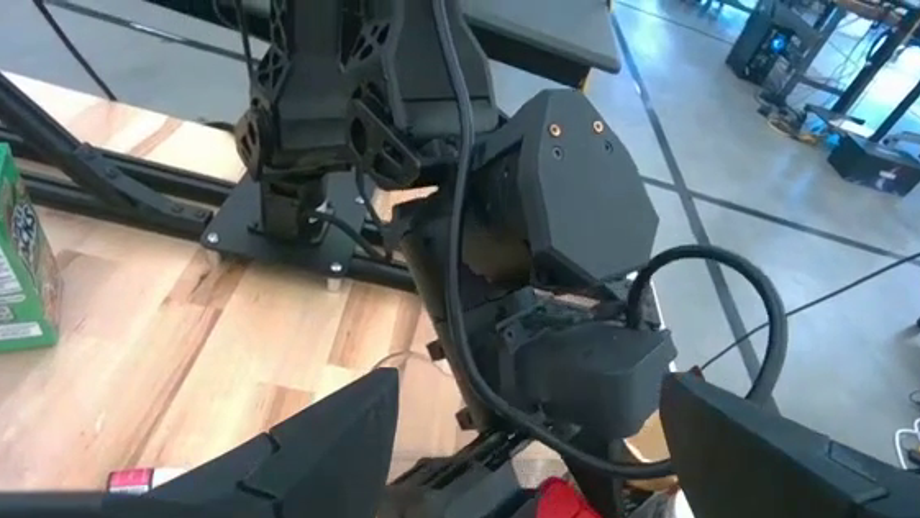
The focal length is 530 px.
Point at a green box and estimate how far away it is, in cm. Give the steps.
Location: (15, 281)
Opposite edges: (16, 169), (16, 349)
Span in pixels = 349 - 169 = 180 px
Physical span ≈ 12.1 cm
Depth = focal length · physical span / span in pixels = 530 · 12.1 / 180 = 35.6 cm
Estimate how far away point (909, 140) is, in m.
3.76
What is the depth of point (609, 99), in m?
3.35
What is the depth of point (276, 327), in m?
0.44
